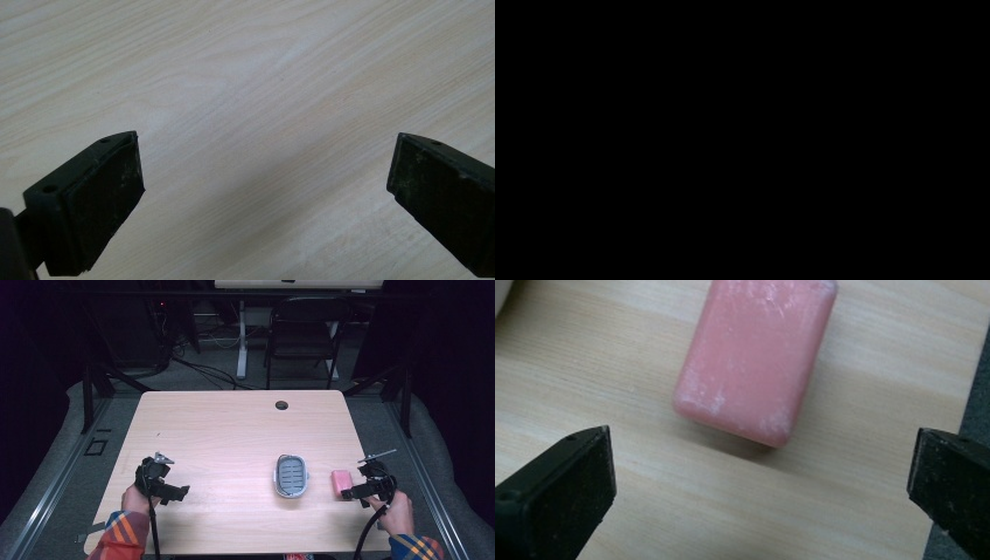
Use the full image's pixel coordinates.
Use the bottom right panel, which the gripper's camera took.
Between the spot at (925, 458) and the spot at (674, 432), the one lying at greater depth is the spot at (674, 432).
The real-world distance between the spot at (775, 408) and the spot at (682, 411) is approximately 0.038m.
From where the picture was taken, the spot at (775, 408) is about 0.124m away.
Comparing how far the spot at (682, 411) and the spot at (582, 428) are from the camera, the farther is the spot at (582, 428).
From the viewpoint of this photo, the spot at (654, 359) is 0.157m away.
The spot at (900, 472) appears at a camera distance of 0.149m.
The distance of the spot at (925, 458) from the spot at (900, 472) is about 0.068m.
